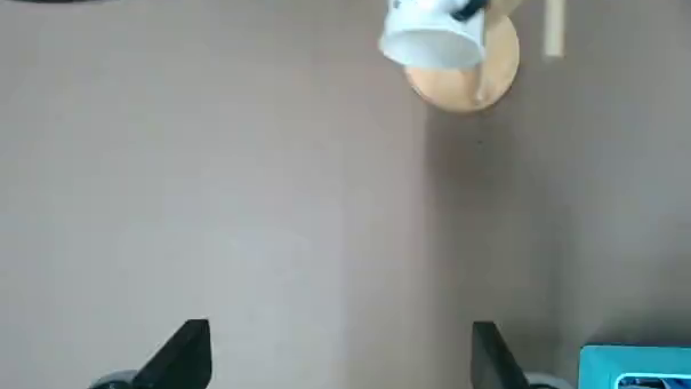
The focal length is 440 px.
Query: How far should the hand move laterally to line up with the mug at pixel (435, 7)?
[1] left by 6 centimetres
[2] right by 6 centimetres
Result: 2
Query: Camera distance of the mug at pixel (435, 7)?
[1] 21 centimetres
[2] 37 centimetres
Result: 2
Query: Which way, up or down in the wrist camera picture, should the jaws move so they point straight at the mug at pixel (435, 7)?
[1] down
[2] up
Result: 2
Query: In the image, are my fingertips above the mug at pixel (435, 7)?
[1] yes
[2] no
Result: 2
